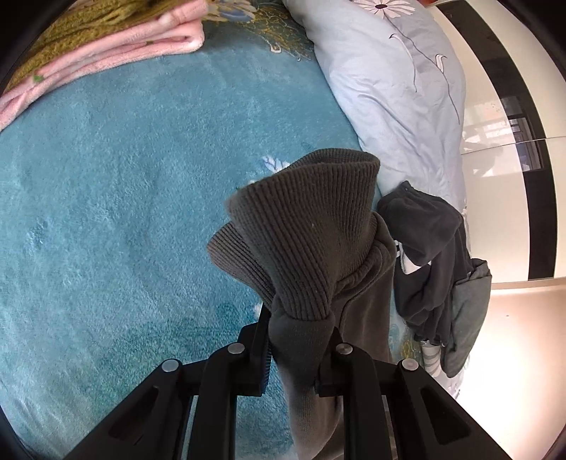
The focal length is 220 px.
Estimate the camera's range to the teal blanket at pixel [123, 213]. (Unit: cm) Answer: Approximately 13.4 cm.
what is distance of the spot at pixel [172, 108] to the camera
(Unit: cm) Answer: Approximately 15.7 cm.
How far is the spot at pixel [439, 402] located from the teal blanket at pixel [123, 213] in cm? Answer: Approximately 21.1 cm.
